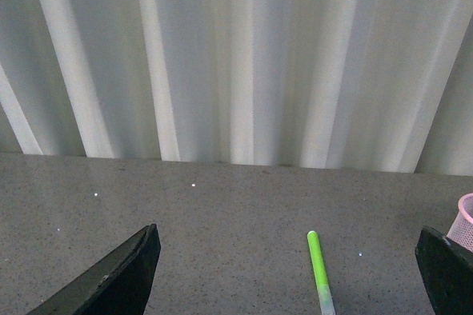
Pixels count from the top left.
Along the approach direction, how far must the gripper still advance to reach the green marker at <318, 270>? Use a full sentence. -> The green marker at <318, 270> lies ahead of the gripper tips, along the gripper axis, by 0.216 metres.
The green marker at <318, 270> — left of the gripper or not? -> no
Find how much the green marker at <318, 270> is above or below the end effector axis, per the wrist camera. Use a full sentence. -> Seen from the wrist camera, the green marker at <318, 270> sits off the gripper axis vertically, at 0.248 metres down.
